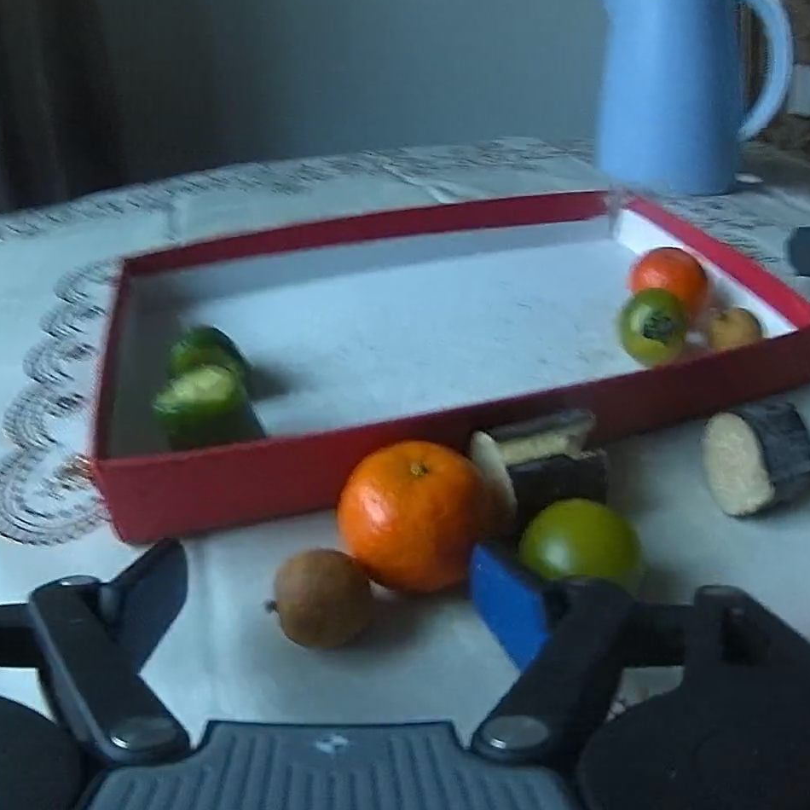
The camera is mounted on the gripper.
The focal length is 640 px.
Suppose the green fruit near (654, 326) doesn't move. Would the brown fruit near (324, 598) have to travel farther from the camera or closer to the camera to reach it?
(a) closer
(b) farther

(b)

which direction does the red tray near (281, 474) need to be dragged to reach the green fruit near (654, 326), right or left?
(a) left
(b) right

(b)

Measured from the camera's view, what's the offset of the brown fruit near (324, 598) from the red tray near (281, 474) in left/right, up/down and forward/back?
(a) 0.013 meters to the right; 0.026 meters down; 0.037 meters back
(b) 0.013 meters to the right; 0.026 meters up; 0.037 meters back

(a)

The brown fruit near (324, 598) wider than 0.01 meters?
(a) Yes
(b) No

(a)

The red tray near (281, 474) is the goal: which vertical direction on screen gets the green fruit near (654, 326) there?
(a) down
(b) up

(a)

